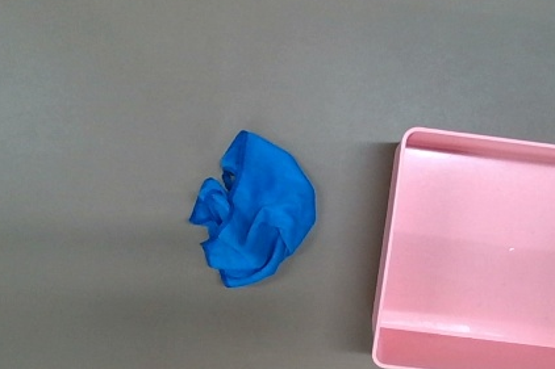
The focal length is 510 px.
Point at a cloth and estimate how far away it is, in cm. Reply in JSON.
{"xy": [258, 218], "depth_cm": 57.4}
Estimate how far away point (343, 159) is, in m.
0.590
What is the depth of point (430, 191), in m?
0.588
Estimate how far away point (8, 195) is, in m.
0.606
